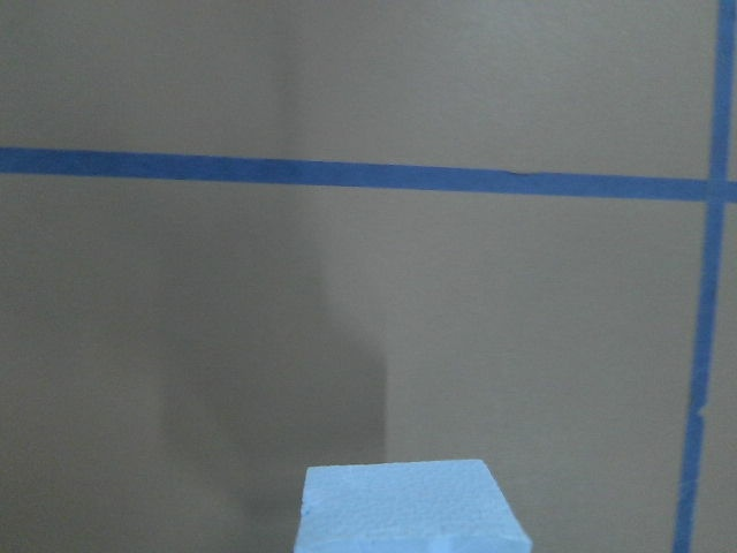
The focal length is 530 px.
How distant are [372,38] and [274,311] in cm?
11.8

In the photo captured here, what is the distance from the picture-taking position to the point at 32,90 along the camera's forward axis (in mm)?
202

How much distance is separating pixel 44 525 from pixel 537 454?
208mm

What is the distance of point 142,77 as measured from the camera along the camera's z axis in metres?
0.207

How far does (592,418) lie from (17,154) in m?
0.262

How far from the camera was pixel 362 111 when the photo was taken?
0.218 meters

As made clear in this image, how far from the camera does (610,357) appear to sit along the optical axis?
0.241 meters

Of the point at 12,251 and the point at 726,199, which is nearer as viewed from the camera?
the point at 12,251

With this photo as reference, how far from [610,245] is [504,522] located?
14.1cm

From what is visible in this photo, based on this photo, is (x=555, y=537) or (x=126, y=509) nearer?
(x=126, y=509)

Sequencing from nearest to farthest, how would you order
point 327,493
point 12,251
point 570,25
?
point 327,493 < point 12,251 < point 570,25

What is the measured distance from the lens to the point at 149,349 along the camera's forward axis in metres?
0.214

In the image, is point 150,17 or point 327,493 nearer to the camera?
point 327,493

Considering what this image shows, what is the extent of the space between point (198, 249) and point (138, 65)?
7.4 cm

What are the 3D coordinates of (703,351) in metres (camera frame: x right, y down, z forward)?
(0.155, 0.034, 0.247)

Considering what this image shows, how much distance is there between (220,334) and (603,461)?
0.591ft

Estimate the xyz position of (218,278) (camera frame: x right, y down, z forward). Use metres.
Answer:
(-0.061, 0.000, 0.215)

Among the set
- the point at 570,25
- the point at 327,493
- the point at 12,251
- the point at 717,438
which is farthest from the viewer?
the point at 717,438

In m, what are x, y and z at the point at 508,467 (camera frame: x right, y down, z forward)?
(0.062, 0.084, 0.237)

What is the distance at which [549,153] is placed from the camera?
0.754 ft

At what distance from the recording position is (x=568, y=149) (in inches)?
9.08

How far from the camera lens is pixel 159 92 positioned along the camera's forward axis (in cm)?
20.8

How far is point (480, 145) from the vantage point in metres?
0.226
